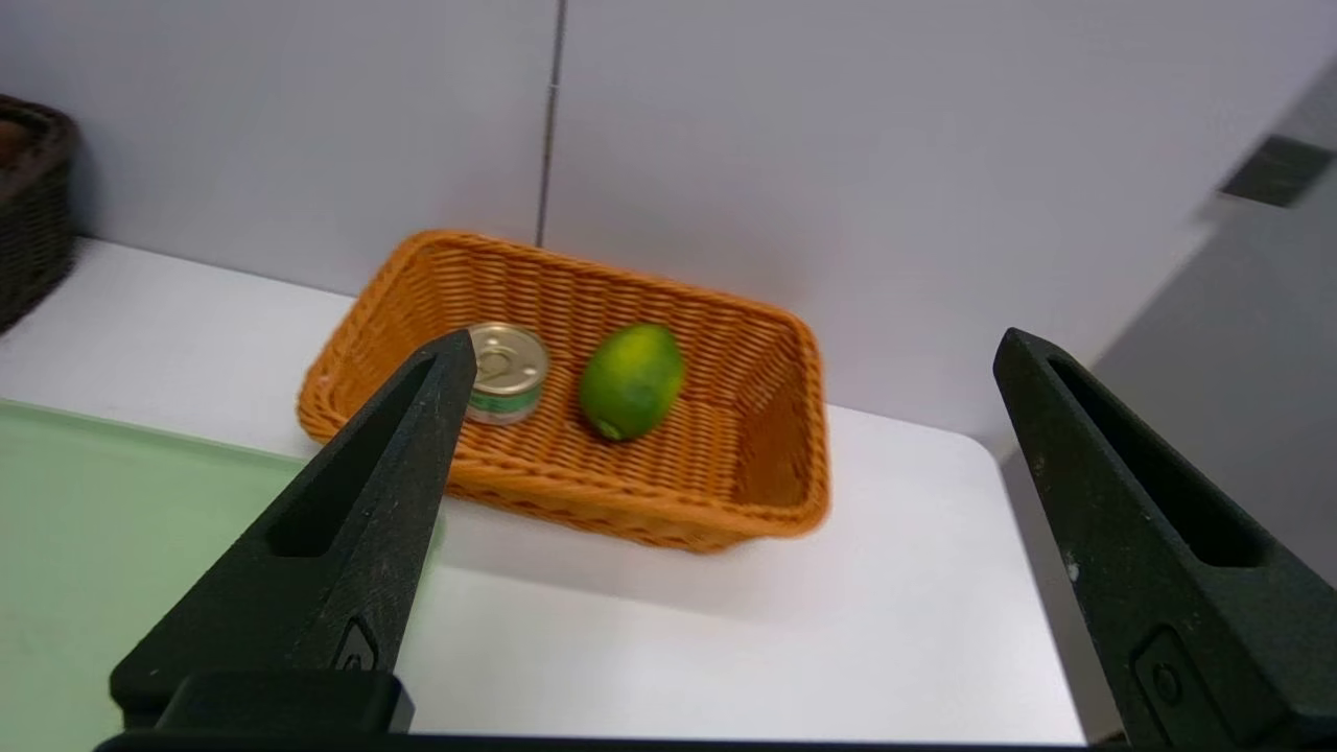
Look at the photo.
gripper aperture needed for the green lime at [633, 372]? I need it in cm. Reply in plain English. Roughly 6.1 cm.
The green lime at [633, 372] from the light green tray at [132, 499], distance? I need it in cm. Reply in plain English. Around 29.7 cm, point to point.
